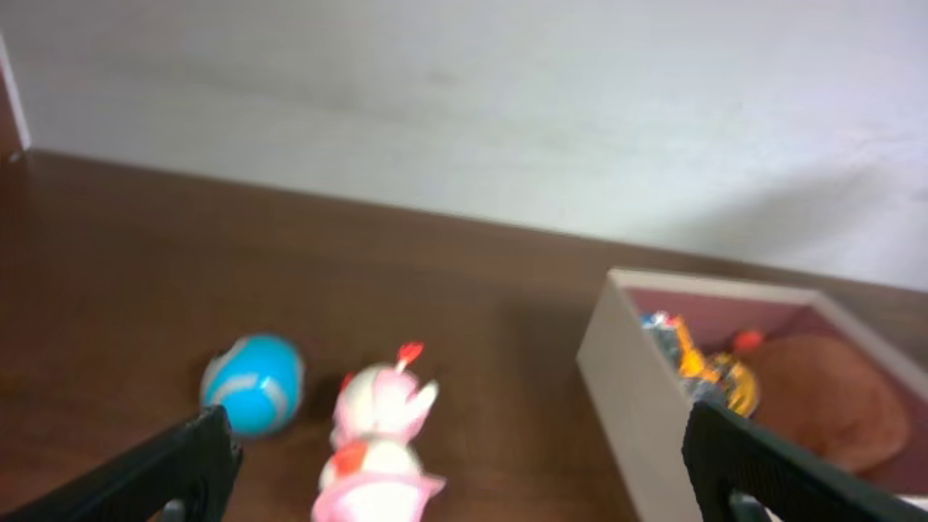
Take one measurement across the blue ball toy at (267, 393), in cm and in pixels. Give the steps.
True size ≈ 5.5 cm
Endpoints: (224, 353), (293, 417)
Size in the image = √((293 − 224)² + (417 − 353)²) = 94 px
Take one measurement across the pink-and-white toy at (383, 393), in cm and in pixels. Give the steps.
True size ≈ 6.0 cm
Endpoints: (338, 397), (436, 390)
Size in the image = √((436 − 338)² + (397 − 390)²) = 98 px
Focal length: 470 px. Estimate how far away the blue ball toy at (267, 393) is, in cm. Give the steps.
Distance = focal length × true size ÷ size in the image = 470 × 5.5 ÷ 94 = 27.5 cm
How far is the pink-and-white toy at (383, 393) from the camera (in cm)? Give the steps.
Distance = focal length × true size ÷ size in the image = 470 × 6.0 ÷ 98 = 28.8 cm
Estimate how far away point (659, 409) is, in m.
0.278
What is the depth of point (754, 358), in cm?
36.4
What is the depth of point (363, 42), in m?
0.542
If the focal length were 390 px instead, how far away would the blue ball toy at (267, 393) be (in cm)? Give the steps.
Distance = focal length × true size ÷ size in the image = 390 × 5.5 ÷ 94 = 22.8 cm
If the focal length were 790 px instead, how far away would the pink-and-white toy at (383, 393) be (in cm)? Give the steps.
Distance = focal length × true size ÷ size in the image = 790 × 6.0 ÷ 98 = 48.4 cm
